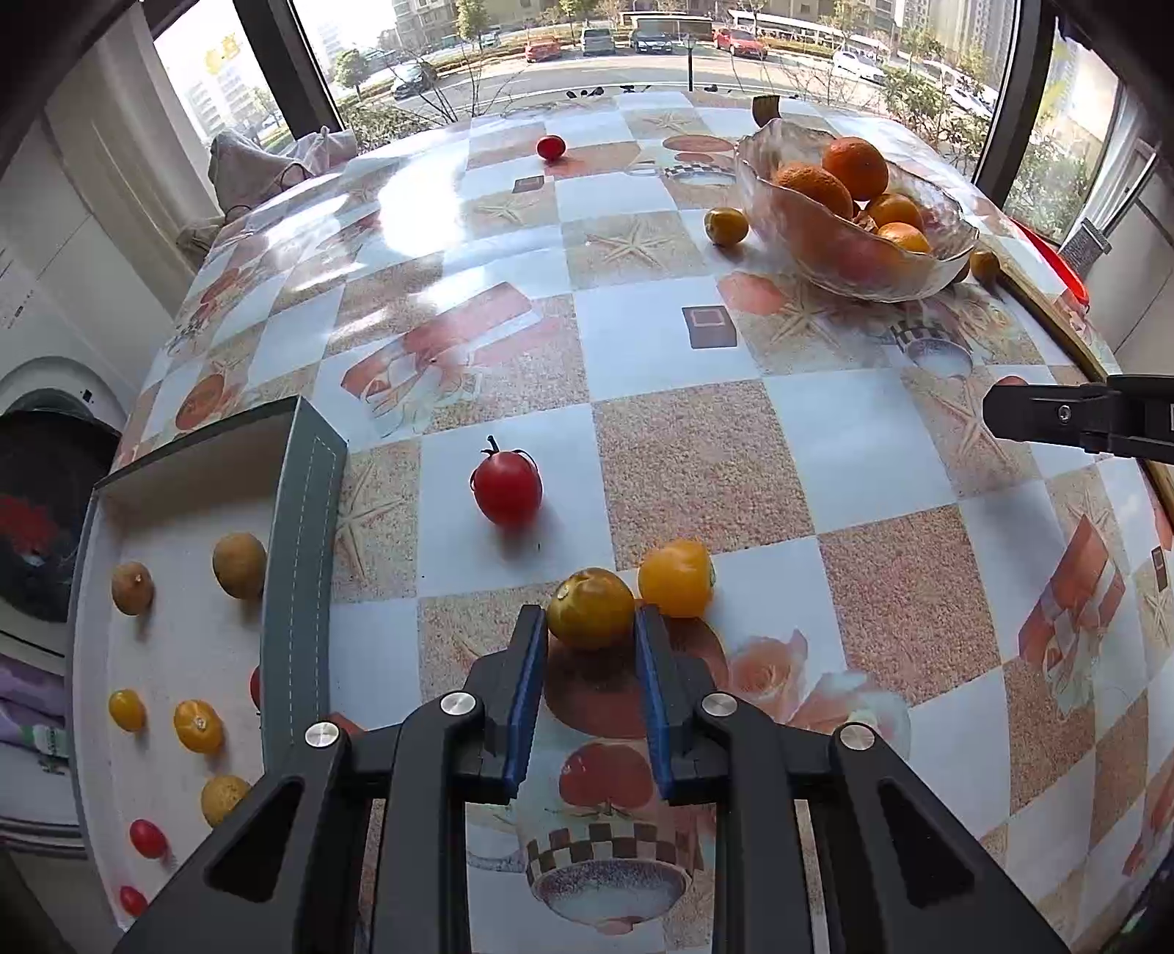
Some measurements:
If I exchange the positions of the yellow fruit at pixel [727, 227] and the small red cherry tomato at pixel [507, 485], which way does the yellow fruit at pixel [727, 227] travel in this photo, left or right?
Left
Which side of the small red cherry tomato at pixel [507, 485], left or right from the camera's view, can a gripper come in from sideways with no risk of bumping the yellow fruit at pixel [727, 227]?
Left
Suppose the yellow fruit at pixel [727, 227] were placed in the yellow cherry tomato at pixel [679, 571]'s spot. Would it appear smaller in the camera image than it does now?
No
In OpenGL-style texture coordinates with v = 0 at the bottom of the image, which has the smaller v, the yellow cherry tomato at pixel [679, 571] or the yellow fruit at pixel [727, 227]?
The yellow cherry tomato
